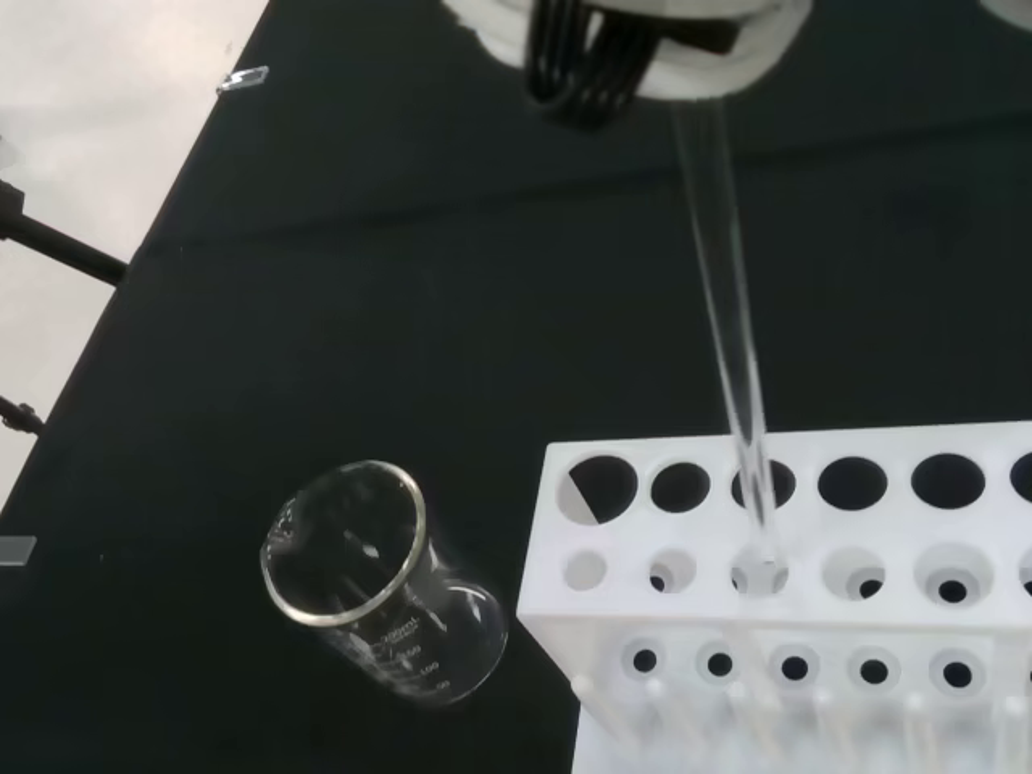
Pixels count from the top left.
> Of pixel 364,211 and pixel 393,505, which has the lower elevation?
pixel 364,211
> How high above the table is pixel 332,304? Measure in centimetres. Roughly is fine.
0 centimetres
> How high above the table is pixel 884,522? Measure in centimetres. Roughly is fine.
9 centimetres
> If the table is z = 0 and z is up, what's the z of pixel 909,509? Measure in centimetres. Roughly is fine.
9 centimetres
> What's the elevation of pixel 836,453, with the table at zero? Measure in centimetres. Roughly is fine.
9 centimetres
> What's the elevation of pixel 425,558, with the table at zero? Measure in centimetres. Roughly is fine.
9 centimetres
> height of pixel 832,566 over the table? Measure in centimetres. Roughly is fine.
9 centimetres
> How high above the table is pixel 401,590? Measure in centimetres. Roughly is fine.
9 centimetres
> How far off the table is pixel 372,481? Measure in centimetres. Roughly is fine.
9 centimetres
